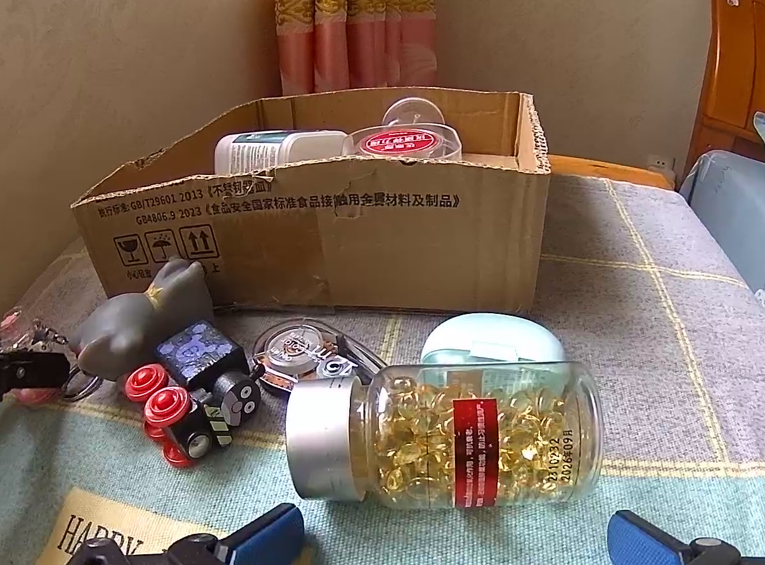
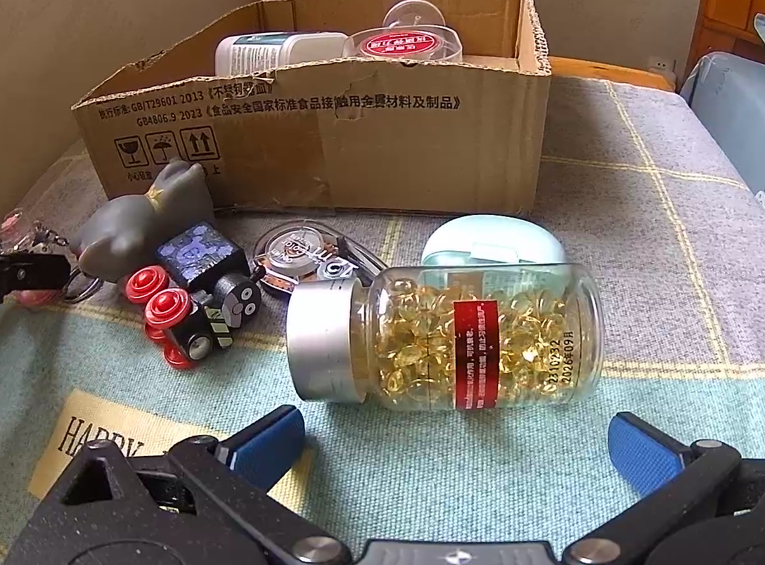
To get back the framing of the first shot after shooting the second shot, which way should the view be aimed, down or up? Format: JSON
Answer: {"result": "up"}
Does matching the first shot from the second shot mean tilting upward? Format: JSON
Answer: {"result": "yes"}
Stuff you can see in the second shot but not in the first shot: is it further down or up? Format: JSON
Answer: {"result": "down"}
